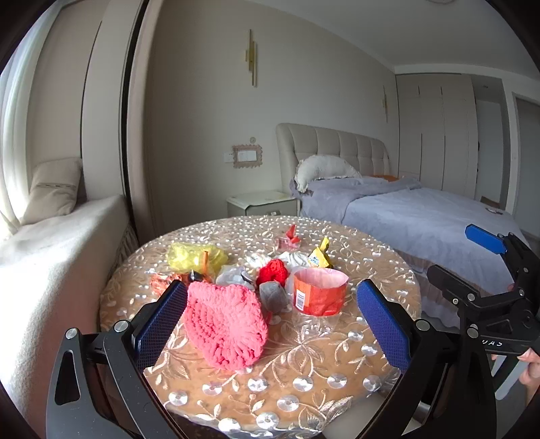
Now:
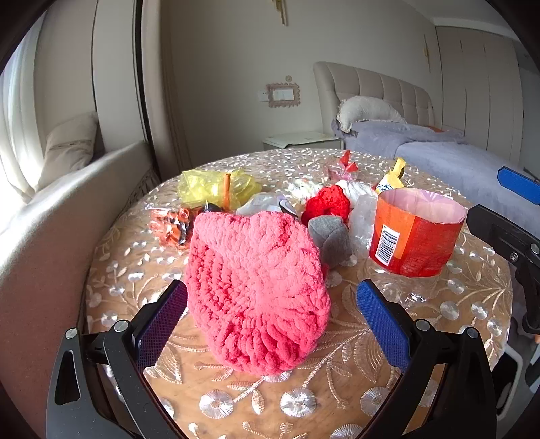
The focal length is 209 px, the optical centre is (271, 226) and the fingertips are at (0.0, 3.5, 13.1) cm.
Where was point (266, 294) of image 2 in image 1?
[236, 326]
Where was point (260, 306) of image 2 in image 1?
[232, 333]
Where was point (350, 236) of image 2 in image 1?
[285, 294]
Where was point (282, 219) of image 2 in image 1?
[242, 289]
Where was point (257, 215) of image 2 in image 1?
[229, 286]
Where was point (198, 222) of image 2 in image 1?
[193, 287]
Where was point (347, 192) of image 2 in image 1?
[288, 261]
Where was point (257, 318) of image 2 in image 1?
[231, 339]
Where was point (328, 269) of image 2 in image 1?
[272, 314]
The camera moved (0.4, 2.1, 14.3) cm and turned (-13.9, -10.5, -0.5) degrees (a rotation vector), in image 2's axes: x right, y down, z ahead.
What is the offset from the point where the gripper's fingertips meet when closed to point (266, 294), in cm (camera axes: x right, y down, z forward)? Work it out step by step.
In image 1: (236, 326)
Lens distortion: too large to triangulate
Depth by eye ~ 13.6 cm
Right of the camera ~ -0.3 cm
Down from the camera ~ 4.6 cm
From the fingertips = (right, down, depth) - fingertips = (-0.3, 4.6, 13.6) - (0.0, 3.5, 13.1) = (-0.3, 1.1, 0.5) cm
Between the fingers? maybe
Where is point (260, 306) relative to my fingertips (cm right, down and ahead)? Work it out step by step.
In image 1: (232, 333)
Lens distortion: too large to triangulate
Depth by eye ~ 14.7 cm
Right of the camera ~ -0.8 cm
Down from the camera ~ 5.9 cm
From the fingertips = (right, down, depth) - fingertips = (-0.8, 5.9, 14.7) - (0.0, 3.5, 13.1) = (-0.8, 2.4, 1.6) cm
Between the fingers? no
